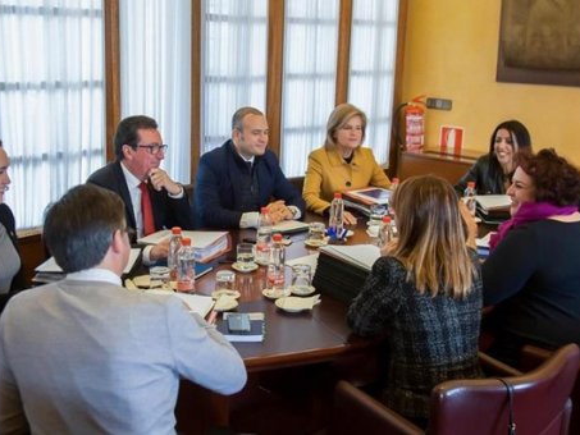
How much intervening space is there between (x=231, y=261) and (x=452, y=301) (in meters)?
0.98

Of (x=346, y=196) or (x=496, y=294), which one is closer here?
(x=496, y=294)

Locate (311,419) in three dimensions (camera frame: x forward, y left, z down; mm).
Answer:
(2759, -81, 751)

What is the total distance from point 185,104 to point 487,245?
85.4 inches

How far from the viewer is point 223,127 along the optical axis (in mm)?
4669

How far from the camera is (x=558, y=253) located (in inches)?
89.6

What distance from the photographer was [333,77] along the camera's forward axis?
210 inches

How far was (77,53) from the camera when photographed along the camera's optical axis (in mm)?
3786

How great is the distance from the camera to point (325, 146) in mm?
4009

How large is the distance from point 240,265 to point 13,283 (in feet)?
2.47

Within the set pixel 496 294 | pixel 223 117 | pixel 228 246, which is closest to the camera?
pixel 496 294

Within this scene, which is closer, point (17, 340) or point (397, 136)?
point (17, 340)

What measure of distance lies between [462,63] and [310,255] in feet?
11.0

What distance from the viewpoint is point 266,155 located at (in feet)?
12.2

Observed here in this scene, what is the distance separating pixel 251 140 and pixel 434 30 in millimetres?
2855

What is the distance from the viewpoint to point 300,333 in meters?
2.05

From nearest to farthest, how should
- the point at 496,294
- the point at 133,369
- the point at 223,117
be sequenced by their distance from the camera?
the point at 133,369 < the point at 496,294 < the point at 223,117

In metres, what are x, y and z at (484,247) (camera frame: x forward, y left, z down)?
(3.00, -0.79, 0.12)

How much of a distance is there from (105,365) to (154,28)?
3.10 m

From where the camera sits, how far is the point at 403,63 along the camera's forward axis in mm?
5928

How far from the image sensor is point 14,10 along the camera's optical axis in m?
3.51

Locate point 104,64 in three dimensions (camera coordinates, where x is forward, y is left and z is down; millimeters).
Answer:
(3923, 978, -806)

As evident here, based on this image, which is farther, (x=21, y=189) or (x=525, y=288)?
(x=21, y=189)
